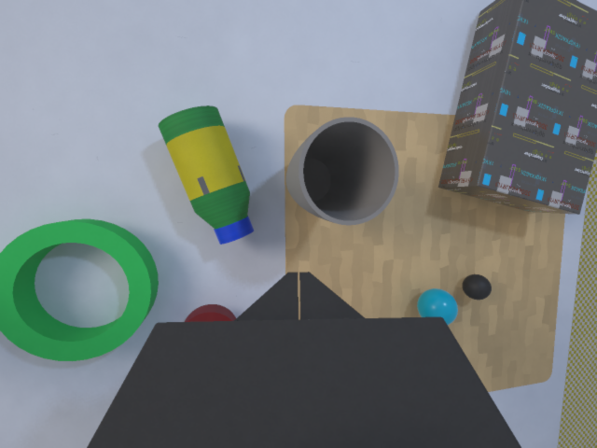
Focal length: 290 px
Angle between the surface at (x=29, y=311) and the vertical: 0°
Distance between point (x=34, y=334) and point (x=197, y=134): 19.0 centimeters
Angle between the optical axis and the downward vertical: 14°
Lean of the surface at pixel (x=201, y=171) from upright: 77°
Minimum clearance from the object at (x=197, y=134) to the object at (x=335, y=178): 3.1 centimeters
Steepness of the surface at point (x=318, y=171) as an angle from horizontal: 0°
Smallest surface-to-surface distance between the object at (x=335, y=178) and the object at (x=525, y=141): 10.7 centimeters
